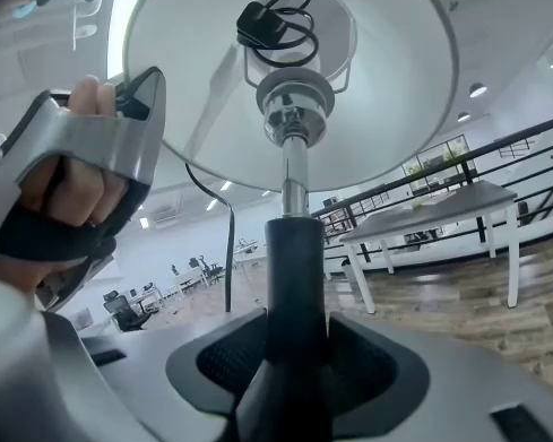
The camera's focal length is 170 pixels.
1. What's the depth of the black stem seen at (295, 270) in this frame? No need to be exact.
Estimated at 0.08 m.
2. Find the real distance, not the image one, between the black stem seen at (295, 270) and pixel (362, 143). No need to be exact.
They're about 0.13 m apart.
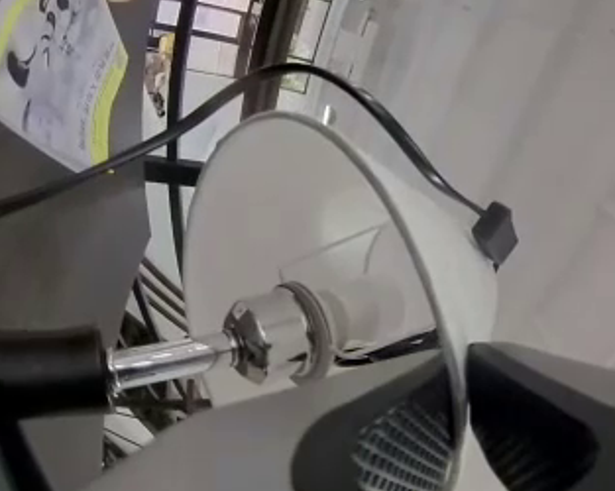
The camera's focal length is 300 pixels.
3. What's the depth of pixel (285, 266) in this frame? No need to be exact.
Estimated at 0.19 m.
4. Find the real distance, not the image one, between pixel (409, 387) and pixel (317, 272). No need to be exact.
They're about 0.11 m apart.
